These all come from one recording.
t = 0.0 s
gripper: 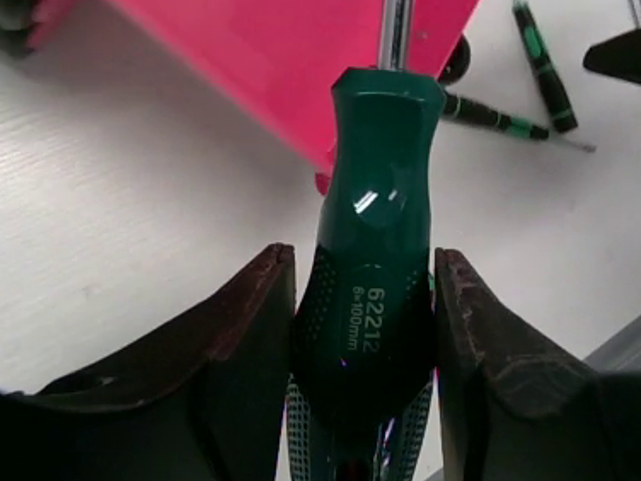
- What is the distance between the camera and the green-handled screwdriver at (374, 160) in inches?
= 5.0
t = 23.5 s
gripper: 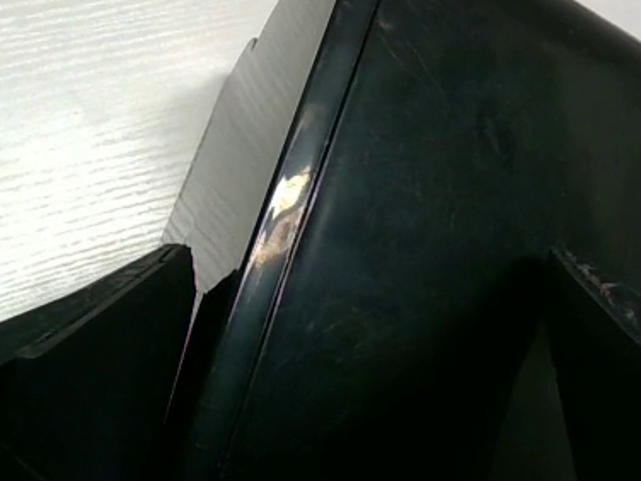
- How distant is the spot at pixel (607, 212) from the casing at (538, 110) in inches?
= 1.2
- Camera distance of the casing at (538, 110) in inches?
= 5.7
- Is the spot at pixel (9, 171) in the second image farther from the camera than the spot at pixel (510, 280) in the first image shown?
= no
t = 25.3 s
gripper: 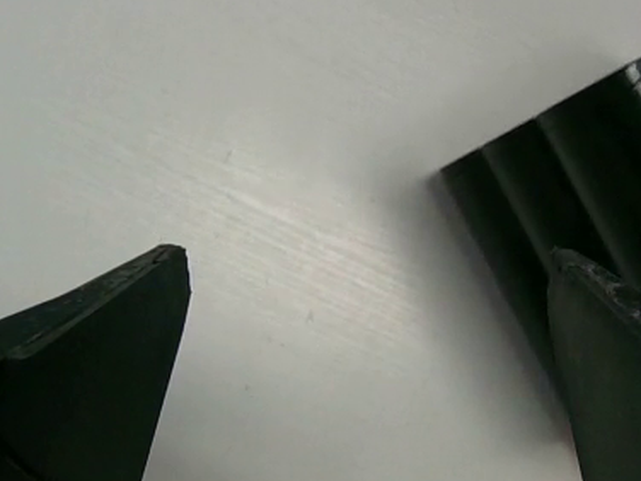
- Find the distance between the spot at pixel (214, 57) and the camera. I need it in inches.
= 15.8
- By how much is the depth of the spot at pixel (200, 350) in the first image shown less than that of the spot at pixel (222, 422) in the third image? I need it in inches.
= 11.4
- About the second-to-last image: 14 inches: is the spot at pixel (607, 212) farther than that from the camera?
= no
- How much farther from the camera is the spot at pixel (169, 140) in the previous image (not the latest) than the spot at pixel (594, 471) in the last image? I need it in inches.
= 7.4
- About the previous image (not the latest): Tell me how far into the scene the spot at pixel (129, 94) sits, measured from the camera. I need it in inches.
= 11.8
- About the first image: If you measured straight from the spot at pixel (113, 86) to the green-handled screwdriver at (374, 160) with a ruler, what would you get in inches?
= 10.6
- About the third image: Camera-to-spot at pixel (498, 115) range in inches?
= 17.1
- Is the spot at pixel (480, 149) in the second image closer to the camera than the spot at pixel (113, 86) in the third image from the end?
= yes
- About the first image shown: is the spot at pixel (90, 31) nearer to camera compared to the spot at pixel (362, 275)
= no
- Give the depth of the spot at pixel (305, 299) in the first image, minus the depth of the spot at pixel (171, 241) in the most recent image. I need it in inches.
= -9.7
